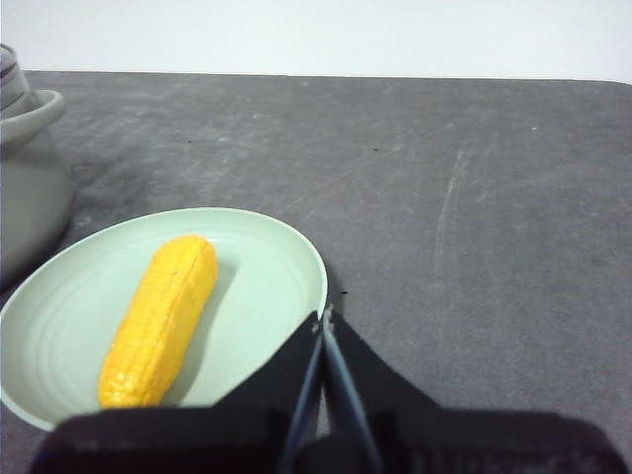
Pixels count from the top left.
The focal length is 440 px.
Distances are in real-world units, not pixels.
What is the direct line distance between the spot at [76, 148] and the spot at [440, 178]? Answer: approx. 426 millimeters
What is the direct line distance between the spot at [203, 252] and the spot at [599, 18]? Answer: approx. 679 millimeters
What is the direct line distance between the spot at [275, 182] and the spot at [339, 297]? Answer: approx. 184 millimeters
